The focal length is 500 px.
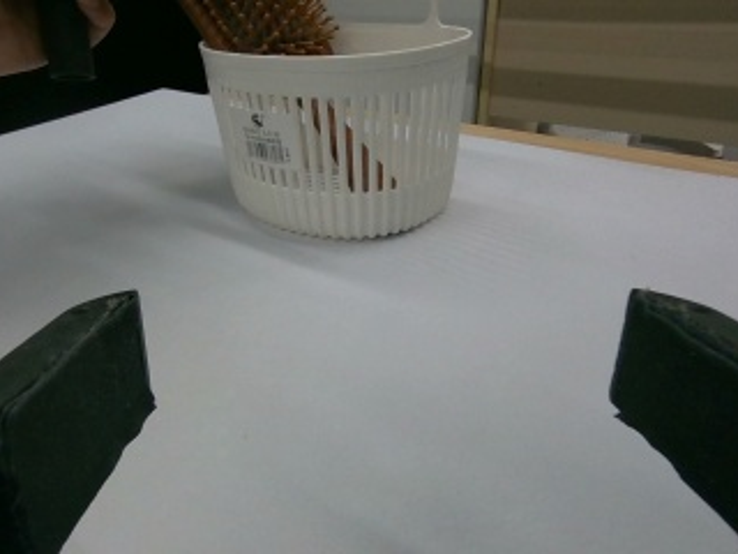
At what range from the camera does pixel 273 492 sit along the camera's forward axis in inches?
6.23

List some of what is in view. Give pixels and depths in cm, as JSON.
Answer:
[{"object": "basket", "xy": [344, 139], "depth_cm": 25.7}, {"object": "brush", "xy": [266, 26], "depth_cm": 29.5}]

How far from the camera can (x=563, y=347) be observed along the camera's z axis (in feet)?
0.704

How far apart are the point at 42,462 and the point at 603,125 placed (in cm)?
151.1

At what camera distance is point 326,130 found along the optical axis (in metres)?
0.252

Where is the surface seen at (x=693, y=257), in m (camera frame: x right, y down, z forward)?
(0.168, -0.010, 0.271)

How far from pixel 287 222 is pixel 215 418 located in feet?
0.454

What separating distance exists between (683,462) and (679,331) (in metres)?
0.021

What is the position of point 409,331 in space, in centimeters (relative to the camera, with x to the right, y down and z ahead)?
(1.7, 2.4, 22.5)

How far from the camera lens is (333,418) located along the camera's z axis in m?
0.183

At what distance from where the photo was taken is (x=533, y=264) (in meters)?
0.269

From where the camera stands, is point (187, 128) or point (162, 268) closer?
point (162, 268)

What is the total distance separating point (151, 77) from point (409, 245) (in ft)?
3.030

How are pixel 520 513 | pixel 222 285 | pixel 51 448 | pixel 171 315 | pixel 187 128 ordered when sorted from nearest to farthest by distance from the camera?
1. pixel 51 448
2. pixel 520 513
3. pixel 171 315
4. pixel 222 285
5. pixel 187 128

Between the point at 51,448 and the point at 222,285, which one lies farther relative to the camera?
the point at 222,285

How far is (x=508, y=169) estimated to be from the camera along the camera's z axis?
14.86 inches

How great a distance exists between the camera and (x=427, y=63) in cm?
24.6

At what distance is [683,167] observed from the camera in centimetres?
39.1
